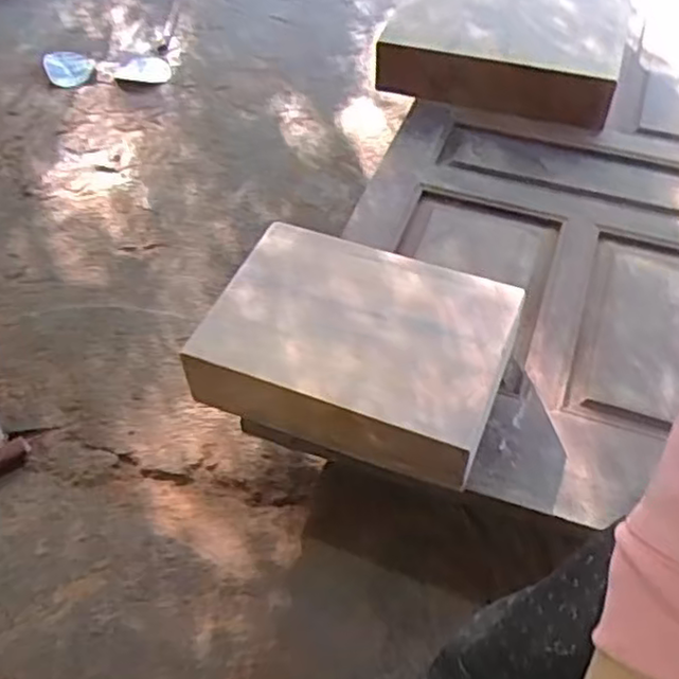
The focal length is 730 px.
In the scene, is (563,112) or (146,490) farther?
(563,112)

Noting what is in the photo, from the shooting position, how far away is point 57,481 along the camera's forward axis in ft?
4.305

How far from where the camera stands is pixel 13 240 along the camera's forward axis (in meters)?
1.750

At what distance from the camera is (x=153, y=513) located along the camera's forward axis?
126.7 cm

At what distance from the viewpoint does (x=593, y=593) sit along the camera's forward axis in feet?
1.714

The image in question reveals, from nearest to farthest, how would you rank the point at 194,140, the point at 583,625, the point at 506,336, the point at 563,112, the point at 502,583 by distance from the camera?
the point at 583,625 → the point at 506,336 → the point at 502,583 → the point at 563,112 → the point at 194,140

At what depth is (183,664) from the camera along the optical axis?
1085 mm

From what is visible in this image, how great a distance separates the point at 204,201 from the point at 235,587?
1.021 metres

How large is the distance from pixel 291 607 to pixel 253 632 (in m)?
0.068

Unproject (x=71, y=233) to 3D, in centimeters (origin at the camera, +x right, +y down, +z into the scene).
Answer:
(-64.6, -25.5, 177.9)

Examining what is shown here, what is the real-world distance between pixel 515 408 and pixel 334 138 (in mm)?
1169

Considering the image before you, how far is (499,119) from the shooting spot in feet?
5.175

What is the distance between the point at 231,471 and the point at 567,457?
59.4cm

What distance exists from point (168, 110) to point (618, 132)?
1.277 metres

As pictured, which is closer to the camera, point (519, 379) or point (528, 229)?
point (519, 379)

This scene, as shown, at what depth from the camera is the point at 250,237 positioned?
1751 millimetres

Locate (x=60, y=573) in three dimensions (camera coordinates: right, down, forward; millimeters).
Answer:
(-450, 378, 1188)

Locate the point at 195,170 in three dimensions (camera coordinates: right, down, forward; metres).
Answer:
(-0.378, -0.446, 1.931)

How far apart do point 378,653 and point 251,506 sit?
334 millimetres

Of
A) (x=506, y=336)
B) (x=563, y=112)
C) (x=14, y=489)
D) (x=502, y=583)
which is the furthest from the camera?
(x=563, y=112)

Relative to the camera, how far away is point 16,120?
2.137m

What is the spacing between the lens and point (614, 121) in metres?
1.543

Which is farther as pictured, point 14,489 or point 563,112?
point 563,112
